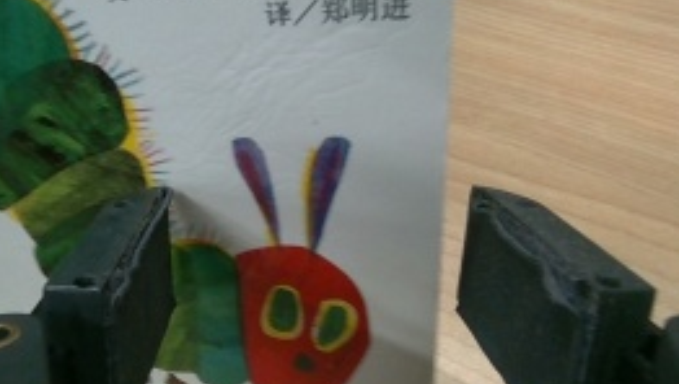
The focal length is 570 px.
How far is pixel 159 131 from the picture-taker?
91 mm

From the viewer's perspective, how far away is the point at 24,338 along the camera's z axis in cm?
5.7

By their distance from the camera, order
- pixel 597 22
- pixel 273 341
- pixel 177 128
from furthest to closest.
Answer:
pixel 597 22 → pixel 273 341 → pixel 177 128

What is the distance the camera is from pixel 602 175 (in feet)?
0.57

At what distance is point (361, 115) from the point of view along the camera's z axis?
0.08 meters

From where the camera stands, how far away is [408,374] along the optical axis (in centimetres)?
11.5

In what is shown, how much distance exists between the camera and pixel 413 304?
95 millimetres

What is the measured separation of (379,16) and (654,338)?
0.178 feet

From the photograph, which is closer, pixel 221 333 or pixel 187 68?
pixel 187 68

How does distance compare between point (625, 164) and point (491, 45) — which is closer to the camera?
point (625, 164)

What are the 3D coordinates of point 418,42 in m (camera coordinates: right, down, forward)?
(0.011, -0.021, 0.083)

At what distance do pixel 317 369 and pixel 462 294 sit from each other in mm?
37

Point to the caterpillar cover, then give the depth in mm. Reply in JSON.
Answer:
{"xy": [112, 76], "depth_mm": 81}

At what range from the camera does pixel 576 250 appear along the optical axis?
76 millimetres

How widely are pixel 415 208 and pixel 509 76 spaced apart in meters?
0.13

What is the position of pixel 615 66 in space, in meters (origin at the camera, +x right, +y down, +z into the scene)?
(0.089, -0.041, 0.197)

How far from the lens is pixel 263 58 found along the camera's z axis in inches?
3.03
